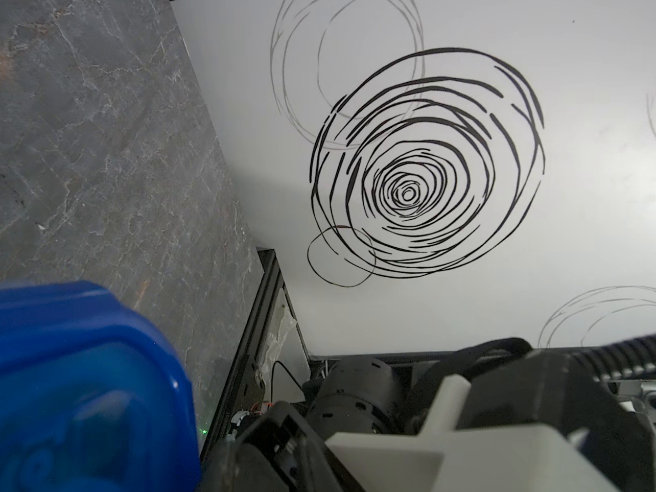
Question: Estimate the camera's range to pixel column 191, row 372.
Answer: 319mm

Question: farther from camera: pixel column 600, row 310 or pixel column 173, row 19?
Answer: Pixel column 600, row 310

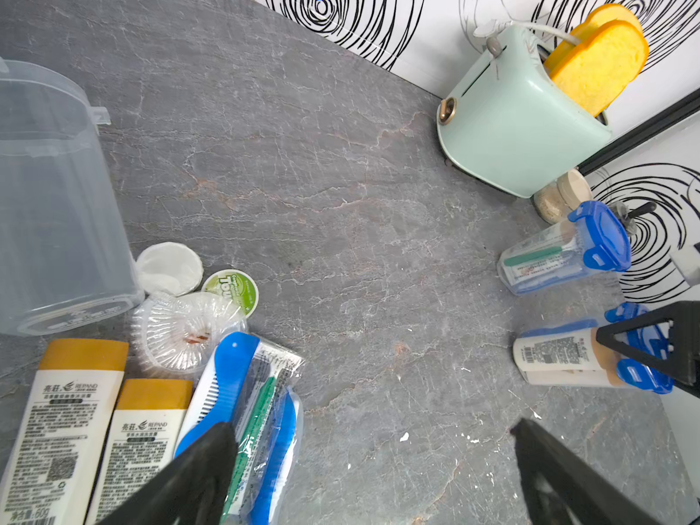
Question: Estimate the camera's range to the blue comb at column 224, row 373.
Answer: 231mm

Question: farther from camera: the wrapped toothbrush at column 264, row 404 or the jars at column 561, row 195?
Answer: The jars

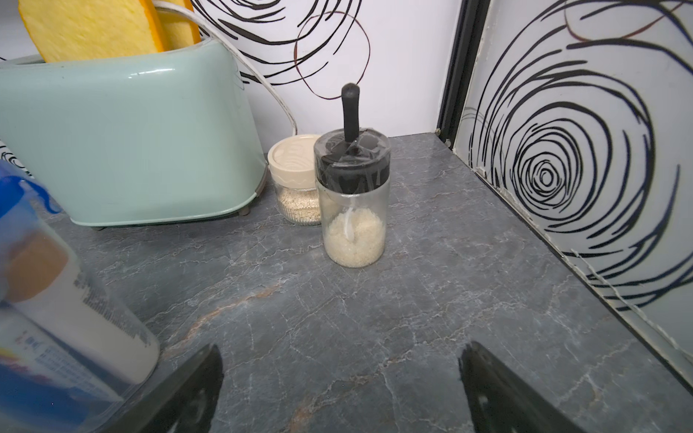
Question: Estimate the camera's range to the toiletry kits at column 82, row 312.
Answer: 129mm

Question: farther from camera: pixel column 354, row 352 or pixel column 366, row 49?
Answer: Pixel column 366, row 49

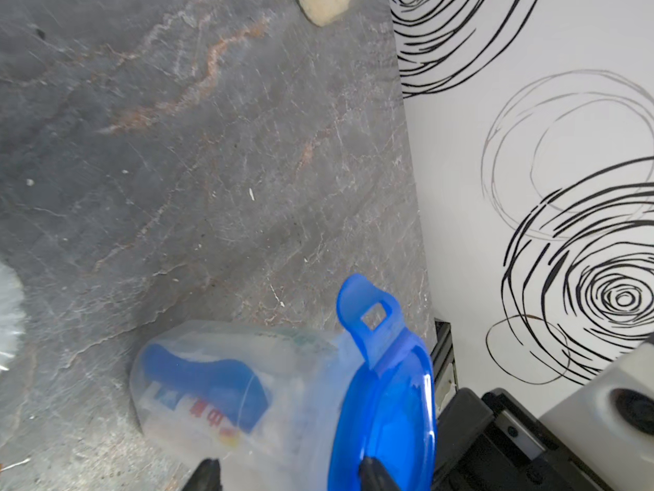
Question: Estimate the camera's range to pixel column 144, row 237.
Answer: 197mm

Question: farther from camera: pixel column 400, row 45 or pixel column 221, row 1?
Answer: Pixel column 400, row 45

